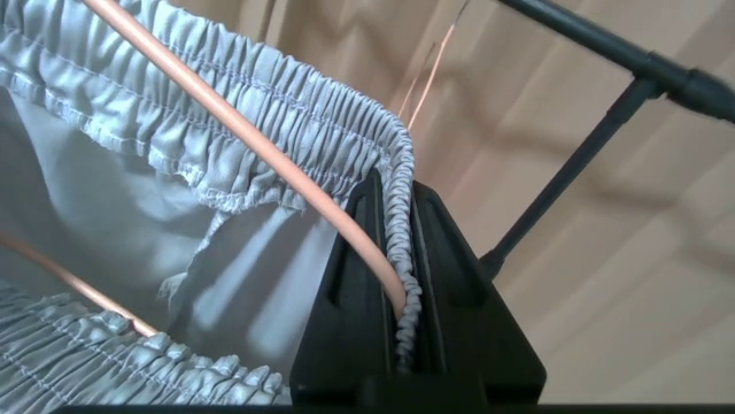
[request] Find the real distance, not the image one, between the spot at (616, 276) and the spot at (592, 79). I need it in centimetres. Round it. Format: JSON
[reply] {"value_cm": 33}
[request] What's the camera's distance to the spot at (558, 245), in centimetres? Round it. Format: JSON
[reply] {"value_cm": 63}
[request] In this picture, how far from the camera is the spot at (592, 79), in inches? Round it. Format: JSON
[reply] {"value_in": 21}
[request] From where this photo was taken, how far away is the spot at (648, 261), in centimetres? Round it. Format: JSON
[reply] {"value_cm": 60}
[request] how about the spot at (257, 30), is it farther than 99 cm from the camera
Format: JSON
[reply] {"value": false}
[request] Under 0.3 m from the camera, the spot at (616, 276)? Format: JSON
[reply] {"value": false}
